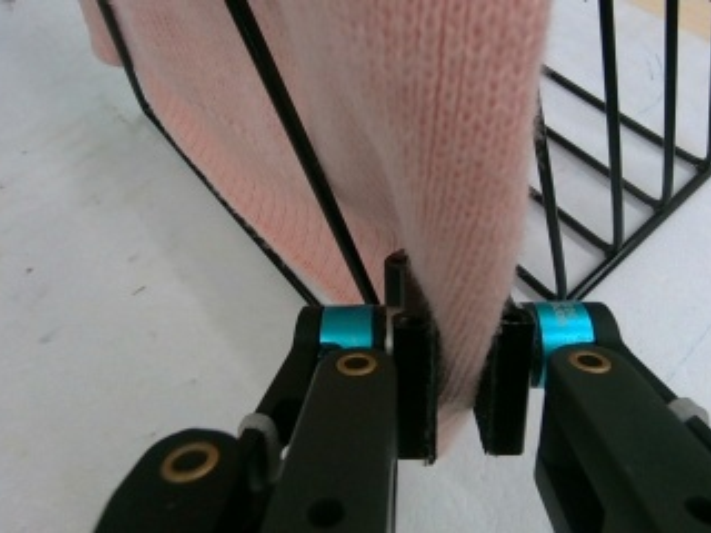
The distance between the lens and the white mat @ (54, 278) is 18.4 centimetres.
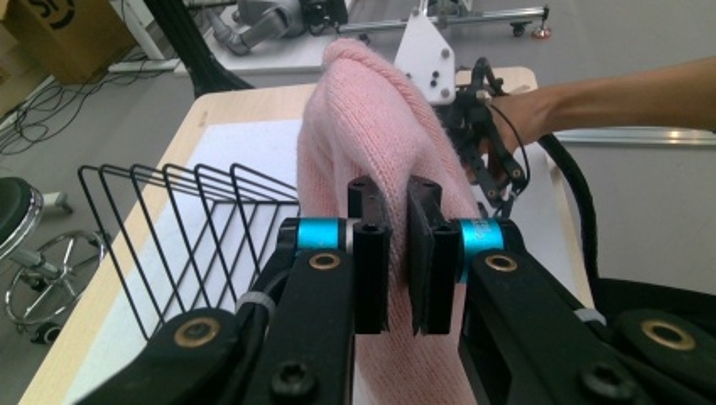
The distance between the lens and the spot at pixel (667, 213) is 102.1 centimetres.
